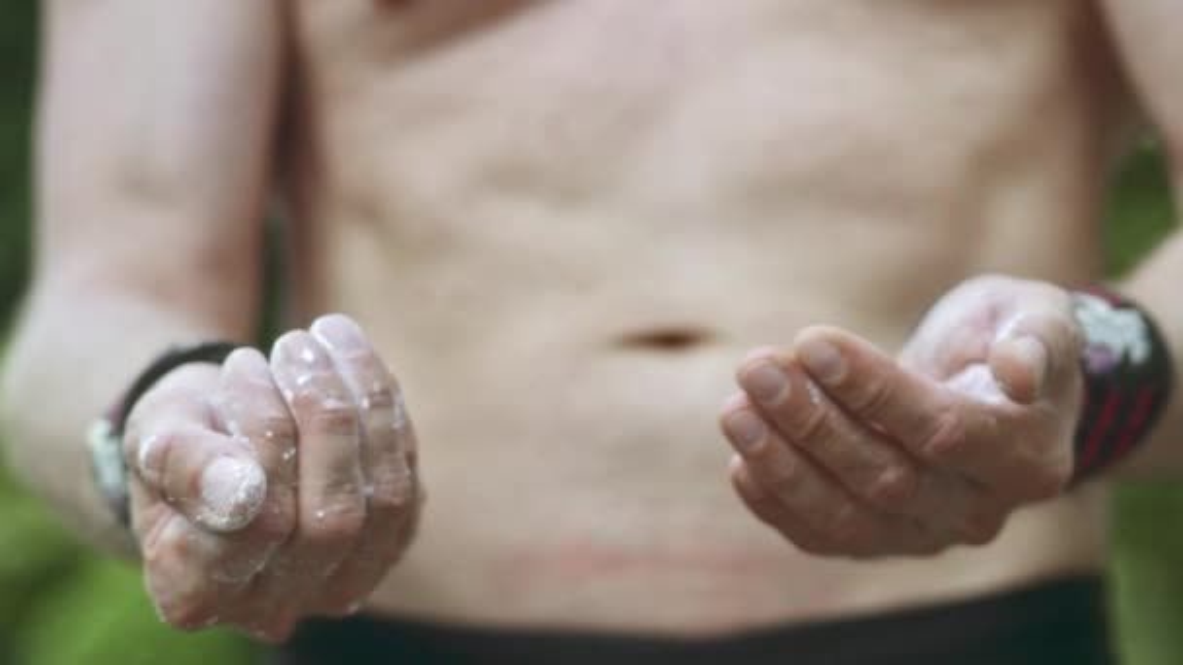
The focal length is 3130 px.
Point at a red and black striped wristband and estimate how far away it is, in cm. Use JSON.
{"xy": [1117, 378], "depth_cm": 105.8}
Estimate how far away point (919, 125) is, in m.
1.19
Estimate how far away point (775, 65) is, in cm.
121.1
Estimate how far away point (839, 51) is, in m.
1.21
